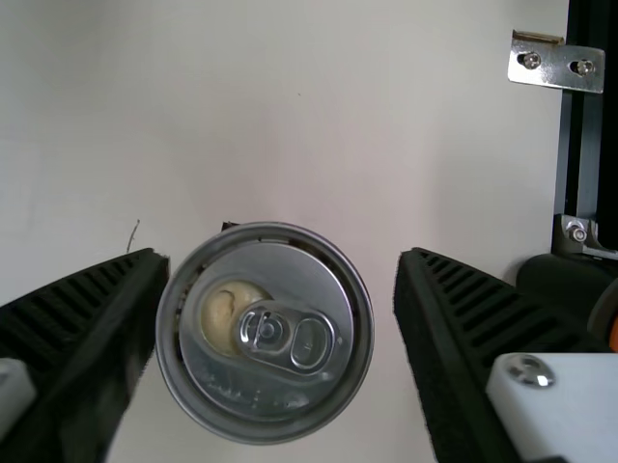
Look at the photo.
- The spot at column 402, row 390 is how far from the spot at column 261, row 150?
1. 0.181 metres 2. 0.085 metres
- 1.
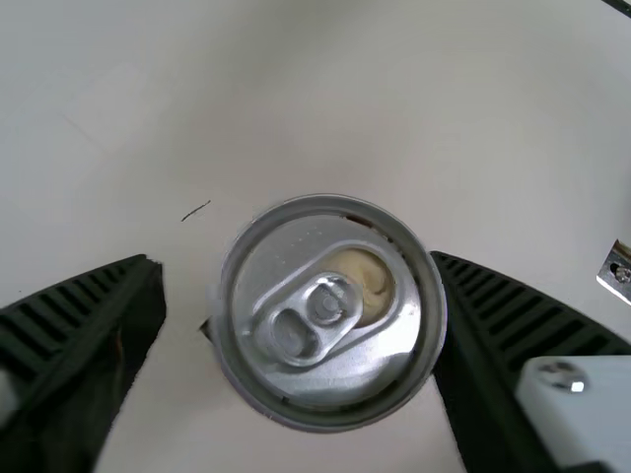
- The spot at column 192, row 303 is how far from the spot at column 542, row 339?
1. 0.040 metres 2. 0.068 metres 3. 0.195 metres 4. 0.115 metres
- 3.
